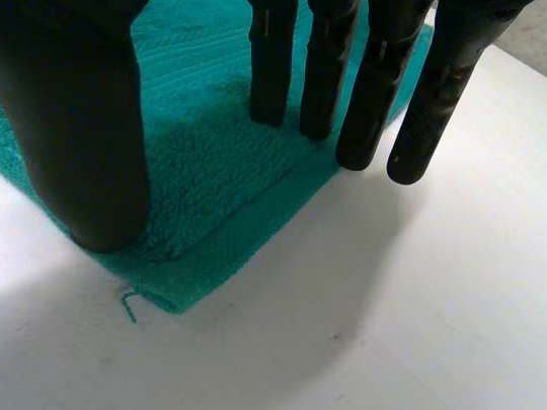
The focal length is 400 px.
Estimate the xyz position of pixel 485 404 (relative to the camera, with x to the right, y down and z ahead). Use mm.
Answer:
(61, 57, 113)

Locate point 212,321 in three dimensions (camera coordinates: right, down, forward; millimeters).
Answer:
(-16, 30, 101)

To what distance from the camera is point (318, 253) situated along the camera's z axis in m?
0.128

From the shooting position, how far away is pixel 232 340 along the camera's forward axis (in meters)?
0.099

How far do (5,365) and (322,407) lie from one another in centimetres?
7.1

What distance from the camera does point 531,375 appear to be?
5.00 inches

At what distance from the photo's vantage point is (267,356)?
9.9 cm

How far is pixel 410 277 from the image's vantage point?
0.135 m

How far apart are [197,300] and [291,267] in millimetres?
31

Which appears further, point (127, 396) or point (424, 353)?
point (424, 353)

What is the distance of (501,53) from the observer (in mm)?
508

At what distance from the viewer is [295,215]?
135 mm

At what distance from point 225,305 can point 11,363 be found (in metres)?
0.049

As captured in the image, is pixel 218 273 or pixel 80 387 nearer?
pixel 80 387

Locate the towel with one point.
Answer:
(208,179)

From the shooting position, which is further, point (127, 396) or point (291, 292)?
point (291, 292)

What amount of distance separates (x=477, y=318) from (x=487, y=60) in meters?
0.438

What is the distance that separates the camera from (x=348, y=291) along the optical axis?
0.122 m
